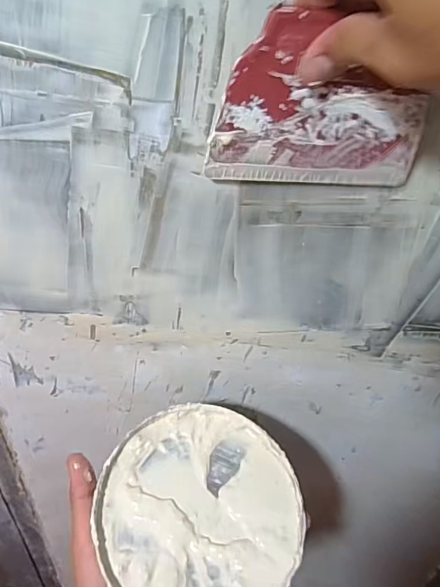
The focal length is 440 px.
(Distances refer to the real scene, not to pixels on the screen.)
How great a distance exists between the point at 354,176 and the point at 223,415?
0.224 m

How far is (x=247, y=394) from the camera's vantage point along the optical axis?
444 mm

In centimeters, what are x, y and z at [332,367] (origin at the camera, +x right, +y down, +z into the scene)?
(10.2, 6.6, 42.0)

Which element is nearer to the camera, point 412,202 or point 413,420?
point 412,202

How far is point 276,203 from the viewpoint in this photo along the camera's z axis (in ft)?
1.011

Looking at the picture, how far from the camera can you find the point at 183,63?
0.805 feet

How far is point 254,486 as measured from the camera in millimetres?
362

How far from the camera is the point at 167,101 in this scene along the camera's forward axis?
25.9 cm

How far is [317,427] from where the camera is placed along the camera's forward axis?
47.5 cm

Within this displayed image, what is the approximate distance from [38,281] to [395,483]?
0.469m

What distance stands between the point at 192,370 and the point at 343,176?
0.752 ft

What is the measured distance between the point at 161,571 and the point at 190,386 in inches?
6.07

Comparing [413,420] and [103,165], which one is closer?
[103,165]

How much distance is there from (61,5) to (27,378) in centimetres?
32.8

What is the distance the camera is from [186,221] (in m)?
0.315

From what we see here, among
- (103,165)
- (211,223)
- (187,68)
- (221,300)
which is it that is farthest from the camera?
(221,300)

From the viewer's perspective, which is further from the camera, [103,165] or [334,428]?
[334,428]

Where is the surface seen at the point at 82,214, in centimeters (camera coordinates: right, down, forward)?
(-9.9, -5.7, 30.9)

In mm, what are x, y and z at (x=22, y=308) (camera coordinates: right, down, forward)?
(-168, 12, 368)

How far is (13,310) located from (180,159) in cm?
20.1

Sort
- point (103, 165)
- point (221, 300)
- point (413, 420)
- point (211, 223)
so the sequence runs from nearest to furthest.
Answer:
point (103, 165) < point (211, 223) < point (221, 300) < point (413, 420)

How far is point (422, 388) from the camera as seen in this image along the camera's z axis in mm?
438

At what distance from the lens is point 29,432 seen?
0.489 meters
